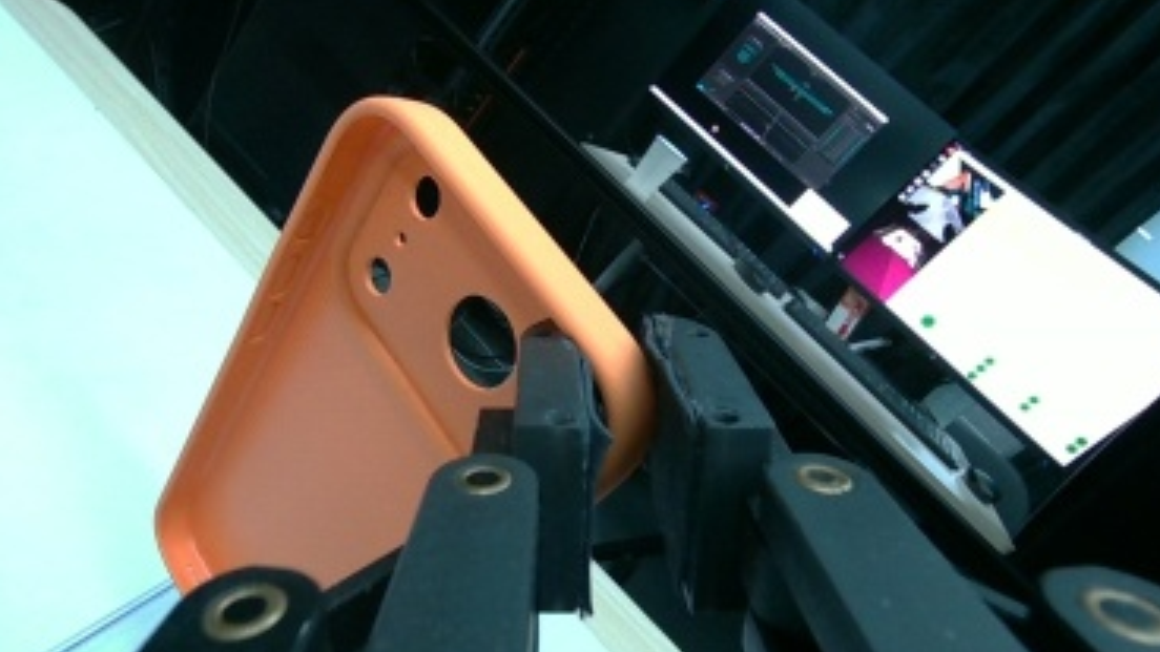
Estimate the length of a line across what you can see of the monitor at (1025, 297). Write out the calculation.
Actual span ≈ 33.8 cm
Edge pixels: (960, 373), (1079, 235)
Apparent span = √((1079 - 960)² + (373 - 235)²) = 182 px
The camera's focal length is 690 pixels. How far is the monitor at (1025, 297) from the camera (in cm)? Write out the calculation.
Depth = focal length · actual span / apparent span = 690 · 33.8 / 182 = 128.1 cm
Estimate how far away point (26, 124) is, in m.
0.430
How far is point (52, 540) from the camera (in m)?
0.264
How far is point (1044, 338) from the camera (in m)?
1.325
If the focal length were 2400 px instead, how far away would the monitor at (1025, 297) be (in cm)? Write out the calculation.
Depth = focal length · actual span / apparent span = 2400 · 33.8 / 182 = 445.7 cm
